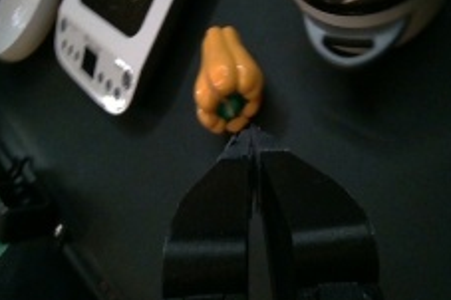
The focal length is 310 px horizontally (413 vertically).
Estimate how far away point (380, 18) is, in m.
0.17
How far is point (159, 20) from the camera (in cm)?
27.7
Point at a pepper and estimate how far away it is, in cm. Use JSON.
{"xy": [225, 76], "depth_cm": 21.7}
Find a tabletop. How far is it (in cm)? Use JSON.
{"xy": [430, 171], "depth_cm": 18.9}
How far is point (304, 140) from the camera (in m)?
0.23
